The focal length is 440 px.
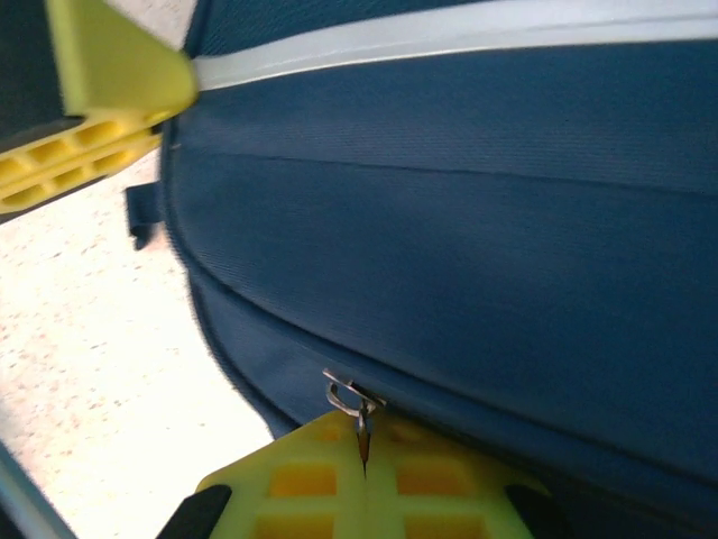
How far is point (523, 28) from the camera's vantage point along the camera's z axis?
0.07 meters

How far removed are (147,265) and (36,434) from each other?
0.482ft

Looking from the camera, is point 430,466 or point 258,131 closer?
point 430,466

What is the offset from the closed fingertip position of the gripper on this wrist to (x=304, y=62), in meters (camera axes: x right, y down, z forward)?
(-0.014, -0.083, 0.006)

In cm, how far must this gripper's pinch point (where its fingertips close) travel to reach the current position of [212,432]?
19.4

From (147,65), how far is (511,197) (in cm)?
9.8

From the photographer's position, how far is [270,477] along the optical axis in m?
0.07

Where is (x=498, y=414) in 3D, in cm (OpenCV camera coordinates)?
(2.1, 2.1, 6.5)

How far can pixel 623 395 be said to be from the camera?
57mm

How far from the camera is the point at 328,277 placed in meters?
0.09

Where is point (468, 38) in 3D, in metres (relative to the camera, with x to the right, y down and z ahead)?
(0.018, -0.040, 0.074)

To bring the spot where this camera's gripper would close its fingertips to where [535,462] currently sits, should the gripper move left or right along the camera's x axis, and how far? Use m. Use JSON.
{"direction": "right", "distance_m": 0.023}

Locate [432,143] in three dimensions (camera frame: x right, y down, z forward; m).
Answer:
(0.013, -0.023, 0.077)

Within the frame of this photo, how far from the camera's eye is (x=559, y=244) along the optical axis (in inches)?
2.52

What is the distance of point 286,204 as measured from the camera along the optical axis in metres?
0.10

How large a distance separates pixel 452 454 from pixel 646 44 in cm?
6.7

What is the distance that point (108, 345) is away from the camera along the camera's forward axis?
0.29m

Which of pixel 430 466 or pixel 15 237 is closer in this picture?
pixel 430 466

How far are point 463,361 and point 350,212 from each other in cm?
3.6

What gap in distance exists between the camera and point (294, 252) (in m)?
0.10

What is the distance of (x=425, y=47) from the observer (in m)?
0.08

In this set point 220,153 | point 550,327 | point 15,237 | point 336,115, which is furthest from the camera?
point 15,237

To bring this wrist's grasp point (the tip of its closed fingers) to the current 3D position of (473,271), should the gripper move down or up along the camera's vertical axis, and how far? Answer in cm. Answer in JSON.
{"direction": "up", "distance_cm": 3.5}

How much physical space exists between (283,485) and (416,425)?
0.03 m

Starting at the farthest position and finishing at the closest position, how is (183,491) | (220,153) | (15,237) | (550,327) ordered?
(15,237)
(183,491)
(220,153)
(550,327)

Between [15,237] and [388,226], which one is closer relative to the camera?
[388,226]

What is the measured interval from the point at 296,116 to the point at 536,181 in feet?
0.19
